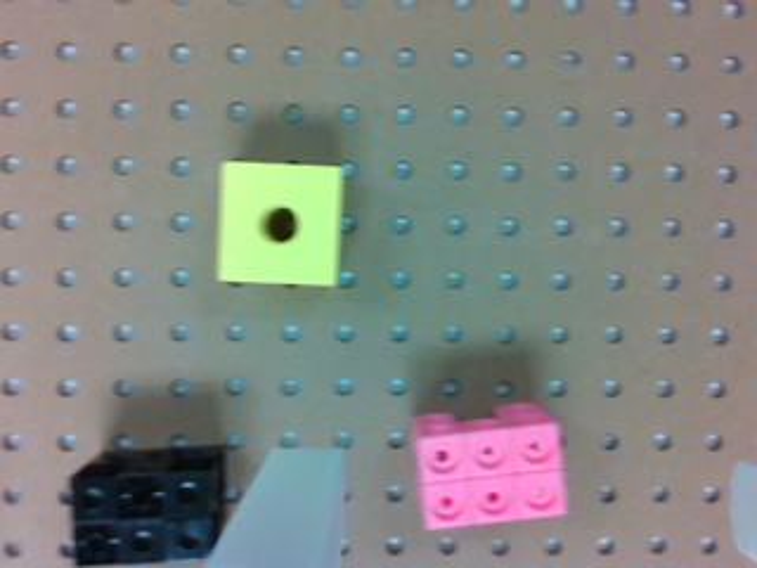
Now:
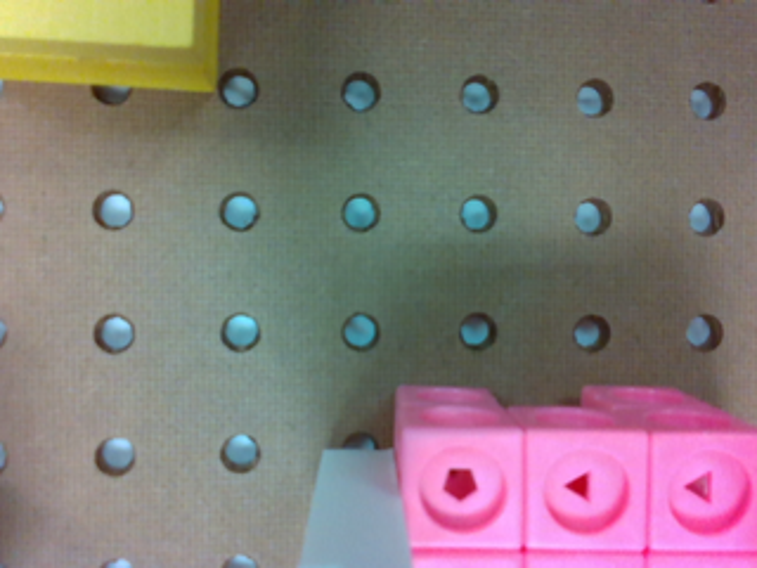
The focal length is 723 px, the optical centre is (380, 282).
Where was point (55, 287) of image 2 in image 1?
[265, 367]
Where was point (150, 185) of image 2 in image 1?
[305, 322]
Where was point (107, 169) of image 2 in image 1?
[287, 315]
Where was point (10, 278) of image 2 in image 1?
[246, 363]
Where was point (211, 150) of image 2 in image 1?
[332, 306]
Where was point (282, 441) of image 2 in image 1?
[362, 435]
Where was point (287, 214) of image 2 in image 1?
[365, 334]
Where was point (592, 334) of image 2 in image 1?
[505, 388]
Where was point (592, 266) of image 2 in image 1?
[505, 357]
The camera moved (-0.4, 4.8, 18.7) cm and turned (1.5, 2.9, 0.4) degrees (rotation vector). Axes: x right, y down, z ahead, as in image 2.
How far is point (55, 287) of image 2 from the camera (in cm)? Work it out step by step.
In image 1: (265, 367)
Lens distortion: small
Without the rotation = (265, 367) rotated by (-1.5, -2.9, -0.4) degrees = (227, 388)
Shift in x = 227 − 55 = 172 px
Pixels from centre = 227 − 380 = -153 px
Depth = (focal length × move right − pixels from centre × move ahead) / shift = (723 × (-0.4) − (-153) × 18.7) / 172 = (-289.2 − (-2861.1)) / 172 = 2571.9 / 172 = 15.0 cm
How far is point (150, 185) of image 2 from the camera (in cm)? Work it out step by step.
In image 1: (305, 322)
Lens distortion: small
Without the rotation = (305, 322) rotated by (-1.5, -2.9, -0.4) degrees = (268, 342)
Shift in y = 342 − 185 = 157 px
Pixels from centre = 342 − 282 = 60 px
Depth = (focal length × move down − pixels from centre × move ahead) / shift = (723 × 4.8 − 60 × 18.7) / 157 = (3470.4 − 1122) / 157 = 2348.4 / 157 = 15.0 cm
